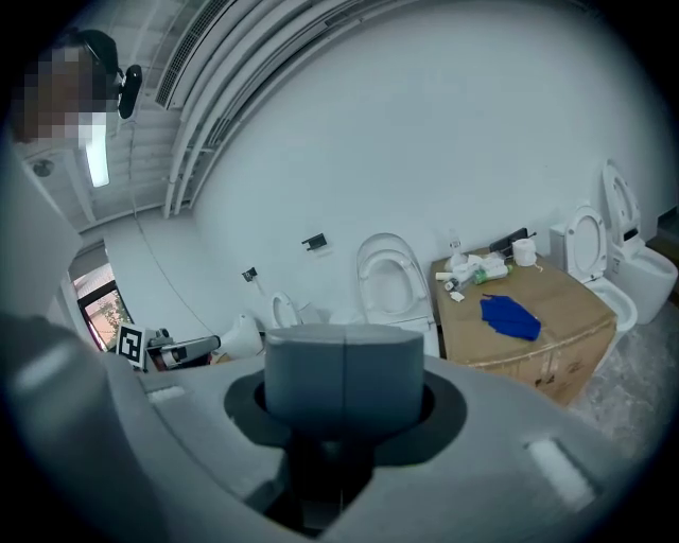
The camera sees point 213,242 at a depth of 2.112 m.
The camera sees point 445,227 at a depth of 0.920 m.
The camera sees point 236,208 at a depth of 1.644 m.
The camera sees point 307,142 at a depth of 1.072 m.
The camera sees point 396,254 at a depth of 0.807 m.
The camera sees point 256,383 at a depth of 0.061 m.
